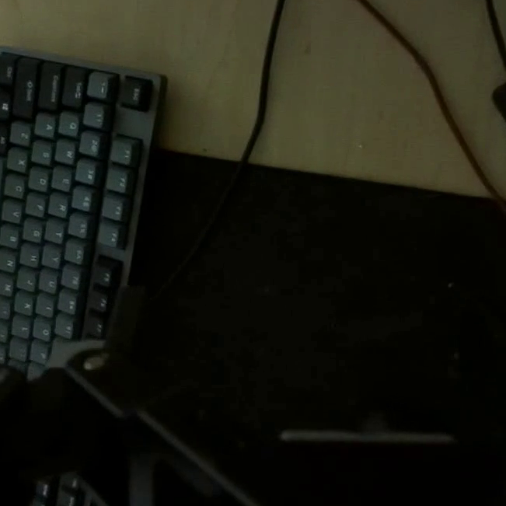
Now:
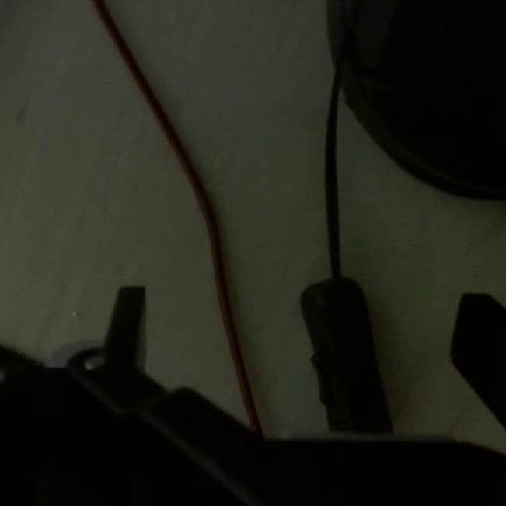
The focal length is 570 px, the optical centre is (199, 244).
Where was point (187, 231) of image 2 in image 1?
[413, 81]
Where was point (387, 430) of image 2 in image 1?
out of view
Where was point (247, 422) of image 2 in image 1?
[476, 179]
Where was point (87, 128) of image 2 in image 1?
[344, 43]
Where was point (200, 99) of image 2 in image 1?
[404, 5]
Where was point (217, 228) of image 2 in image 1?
[430, 73]
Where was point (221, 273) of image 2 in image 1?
[439, 98]
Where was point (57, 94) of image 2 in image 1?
[324, 31]
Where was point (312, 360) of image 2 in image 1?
out of view
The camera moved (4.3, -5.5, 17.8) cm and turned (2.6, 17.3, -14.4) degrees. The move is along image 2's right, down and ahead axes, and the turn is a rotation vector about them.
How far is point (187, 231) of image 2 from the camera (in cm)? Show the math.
In image 1: (413, 81)
Lens distortion: small
Without the rotation = (413, 81) rotated by (-2.6, -17.3, 14.4) degrees = (259, 152)
Disparity in y = 152 - 231 = -79 px
Pixels from centre = 152 - 244 = -92 px
Depth = (focal length * move down - pixels from centre * move ahead) / disparity = (570 * (-5.5) - (-92) * 17.8) / (-79) = (-3135 - (-1637.6)) / (-79) = -1497.4 / (-79) = 19.0 cm
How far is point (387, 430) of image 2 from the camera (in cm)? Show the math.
In image 1: out of view, so can't triangulate
Estimated depth: about 18.1 cm
